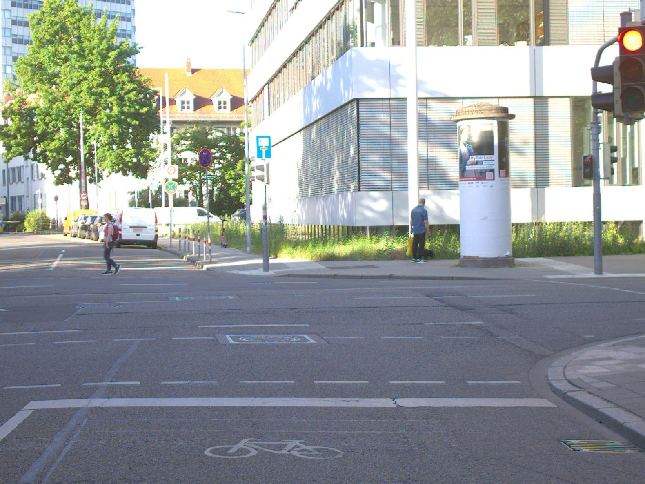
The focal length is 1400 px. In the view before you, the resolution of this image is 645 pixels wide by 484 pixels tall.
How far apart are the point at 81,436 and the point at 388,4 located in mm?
39544

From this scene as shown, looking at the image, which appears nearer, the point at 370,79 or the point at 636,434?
the point at 636,434

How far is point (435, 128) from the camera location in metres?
47.3

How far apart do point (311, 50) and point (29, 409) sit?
2122 inches

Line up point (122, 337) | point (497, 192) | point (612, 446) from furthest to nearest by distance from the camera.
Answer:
point (497, 192)
point (122, 337)
point (612, 446)

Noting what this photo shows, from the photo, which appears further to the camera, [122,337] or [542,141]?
[542,141]

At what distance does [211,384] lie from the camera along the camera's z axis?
12.6 metres

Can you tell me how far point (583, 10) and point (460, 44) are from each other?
5681 mm

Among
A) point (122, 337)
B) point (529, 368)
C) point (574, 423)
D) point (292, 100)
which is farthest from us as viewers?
point (292, 100)

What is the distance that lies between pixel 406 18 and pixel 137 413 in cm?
4229

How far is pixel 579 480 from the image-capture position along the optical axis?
8417mm

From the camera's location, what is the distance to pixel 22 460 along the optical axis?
28.8 feet

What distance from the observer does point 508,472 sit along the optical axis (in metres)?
8.61

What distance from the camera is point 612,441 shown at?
32.3 ft

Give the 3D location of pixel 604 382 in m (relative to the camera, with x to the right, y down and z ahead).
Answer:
(2.57, 1.27, 12.78)

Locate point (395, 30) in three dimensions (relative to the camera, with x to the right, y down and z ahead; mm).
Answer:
(2504, -7184, 47978)

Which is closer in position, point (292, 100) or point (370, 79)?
point (370, 79)

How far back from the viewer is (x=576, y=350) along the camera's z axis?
1575 centimetres

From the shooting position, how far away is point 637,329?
59.5 ft

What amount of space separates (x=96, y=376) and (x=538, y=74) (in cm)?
3617

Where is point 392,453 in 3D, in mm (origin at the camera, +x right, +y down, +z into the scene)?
(459, 1387, 9224)

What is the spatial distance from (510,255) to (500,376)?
75.3 ft

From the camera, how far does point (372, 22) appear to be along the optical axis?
4715cm
